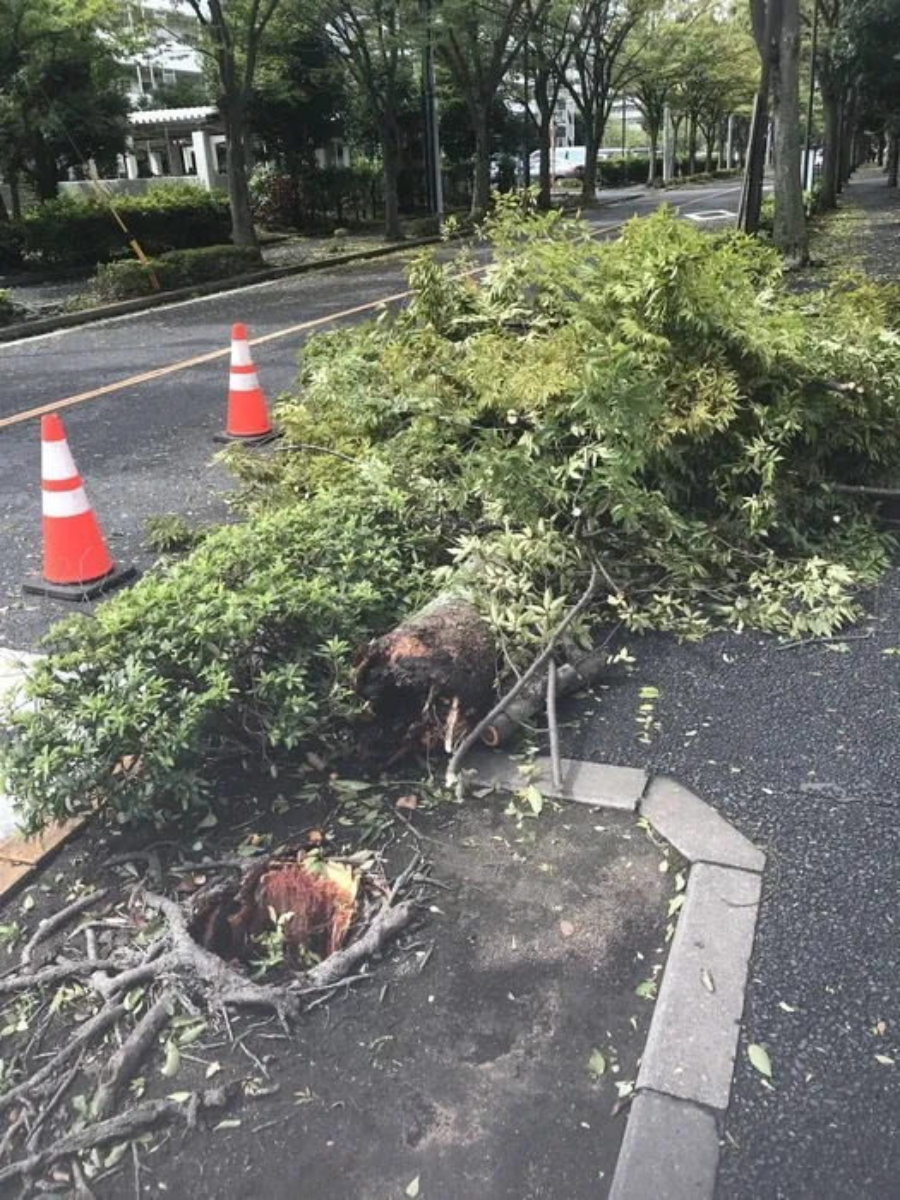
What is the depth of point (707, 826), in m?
2.67
